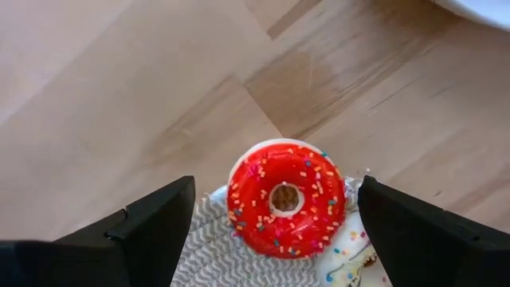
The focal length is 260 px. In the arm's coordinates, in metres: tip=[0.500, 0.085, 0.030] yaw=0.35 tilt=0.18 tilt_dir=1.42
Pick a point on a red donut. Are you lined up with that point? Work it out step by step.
Red donut: pixel (286, 198)
Going straight down, the gripper lands at: (281, 191)
Gap right in the picture ≈ 0.000 m
Gap up in the picture ≈ 0.002 m
Picture right, in the arm's axes = (cos(yaw), sin(yaw)) = (cos(0.35), sin(0.35)) = (0.939, 0.343)
Picture up, in the arm's axes = (-sin(yaw), cos(yaw)) = (-0.343, 0.939)
Move = gap right × picture right + gap up × picture up = 0.000 × (0.939, 0.343) + 0.002 × (-0.343, 0.939) = (-0.001, 0.002) m
Target = tip + move = (0.500, 0.085) + (-0.001, 0.002) = (0.499, 0.087) m
Distance to move = √((-0.001)² + 0.002²) = 0.002 m
Lined up (within 0.02 m)? 0.002 < 0.02, so yes
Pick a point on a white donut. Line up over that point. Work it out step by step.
White donut: pixel (355, 259)
Going straight down, the gripper lands at: (281, 191)
Gap right in the picture ≈ 0.027 m
Gap up in the picture ≈ -0.024 m
Picture right, in the arm's axes = (cos(yaw), sin(yaw)) = (cos(0.35), sin(0.35)) = (0.939, 0.343)
Picture up, in the arm's axes = (-sin(yaw), cos(yaw)) = (-0.343, 0.939)
Move = gap right × picture right + gap up × picture up = 0.027 × (0.939, 0.343) + (-0.024) × (-0.343, 0.939) = (0.034, -0.013) m
Target = tip + move = (0.500, 0.085) + (0.034, -0.013) = (0.534, 0.072) m
Distance to move = √(0.034² + (-0.013)²) = 0.036 m
Lined up before moving (within 0.02 m)? 0.036 ≥ 0.02, so no
